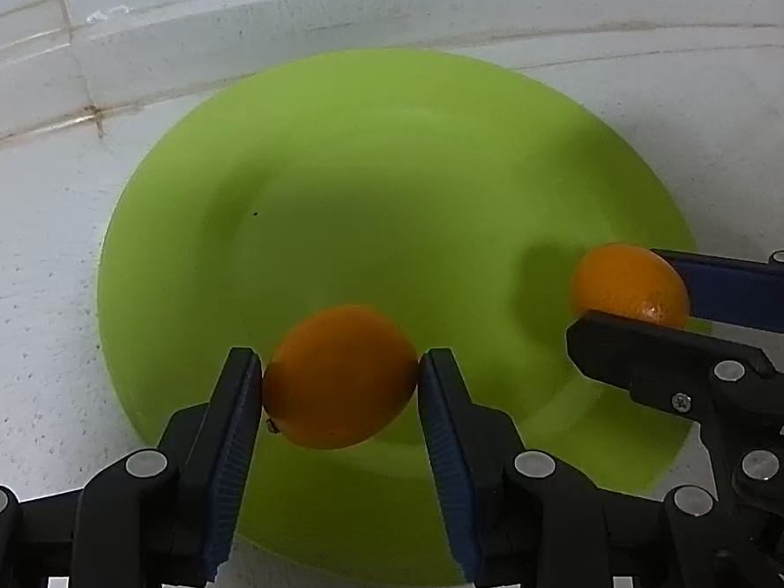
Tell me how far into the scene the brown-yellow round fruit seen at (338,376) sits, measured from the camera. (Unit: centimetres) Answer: Approx. 10.8 cm.
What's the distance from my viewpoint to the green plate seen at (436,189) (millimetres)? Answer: Approx. 211 mm.
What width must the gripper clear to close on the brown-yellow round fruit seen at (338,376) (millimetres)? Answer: Approx. 34 mm.
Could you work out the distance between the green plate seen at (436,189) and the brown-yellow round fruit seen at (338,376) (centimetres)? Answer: Approx. 11.8 cm.
